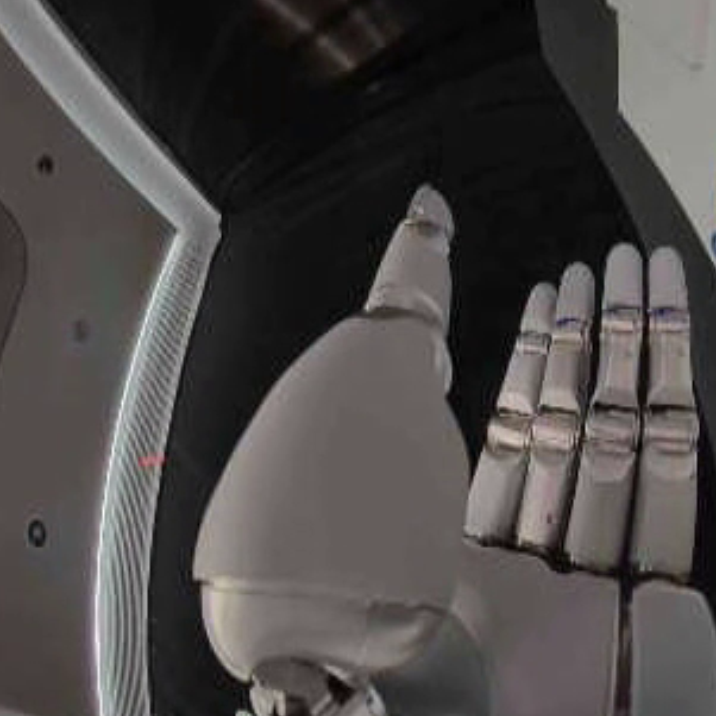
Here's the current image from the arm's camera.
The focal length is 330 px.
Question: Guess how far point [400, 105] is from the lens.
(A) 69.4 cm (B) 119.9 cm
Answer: (B)

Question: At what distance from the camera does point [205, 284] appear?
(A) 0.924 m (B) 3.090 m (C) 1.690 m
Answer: (C)

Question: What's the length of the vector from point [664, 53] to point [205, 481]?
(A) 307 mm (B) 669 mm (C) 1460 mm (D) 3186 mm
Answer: (C)

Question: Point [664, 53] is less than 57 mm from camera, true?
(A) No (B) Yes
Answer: (A)

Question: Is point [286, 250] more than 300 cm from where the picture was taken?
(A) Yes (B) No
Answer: (B)

